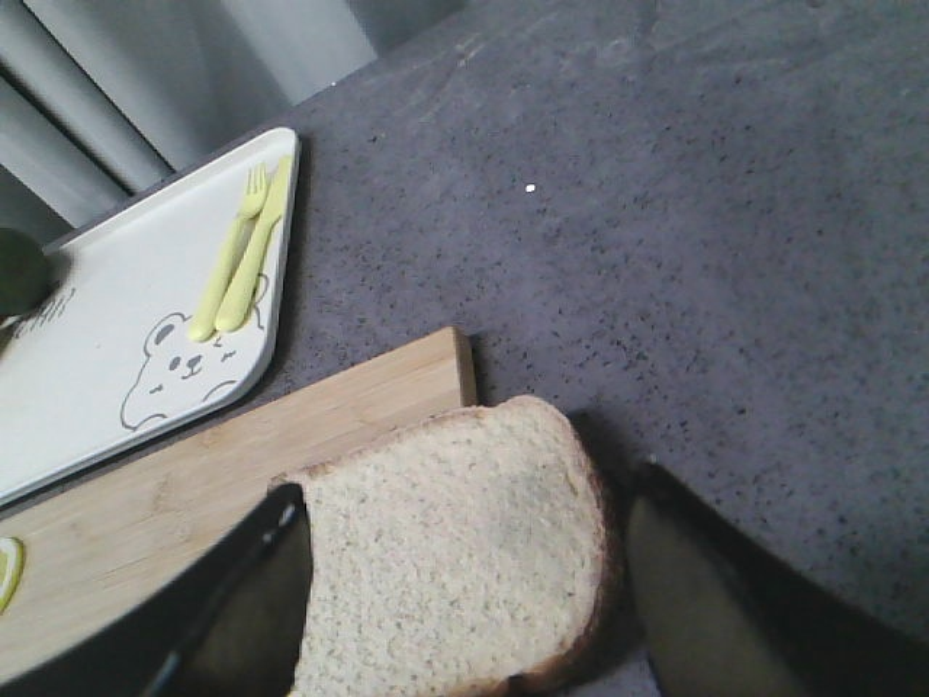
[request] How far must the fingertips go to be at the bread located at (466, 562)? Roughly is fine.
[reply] ~13 centimetres.
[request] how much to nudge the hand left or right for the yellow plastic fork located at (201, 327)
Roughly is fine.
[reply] Left by 17 centimetres.
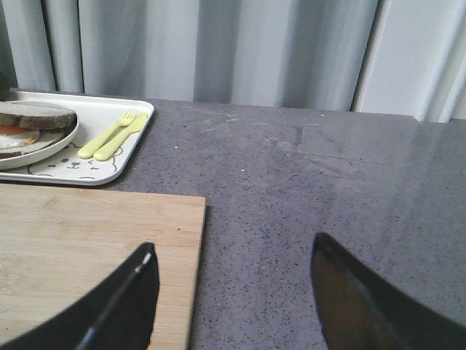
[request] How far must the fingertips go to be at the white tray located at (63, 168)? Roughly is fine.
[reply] ~44 centimetres.
